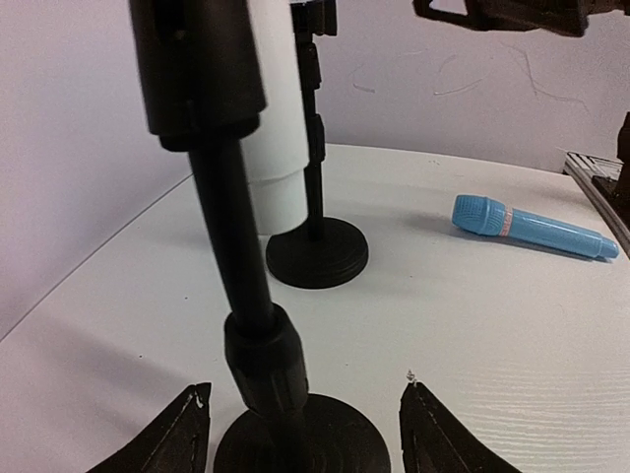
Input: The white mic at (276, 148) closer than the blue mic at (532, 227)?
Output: Yep.
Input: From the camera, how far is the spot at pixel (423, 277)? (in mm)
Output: 318 millimeters.
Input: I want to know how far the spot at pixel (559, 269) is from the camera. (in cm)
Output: 30.2 centimeters.
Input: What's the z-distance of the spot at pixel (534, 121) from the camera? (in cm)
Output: 52.9 centimeters.
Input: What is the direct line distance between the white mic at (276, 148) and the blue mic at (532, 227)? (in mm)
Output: 358 millimeters.
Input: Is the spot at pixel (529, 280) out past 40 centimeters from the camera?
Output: Nope.
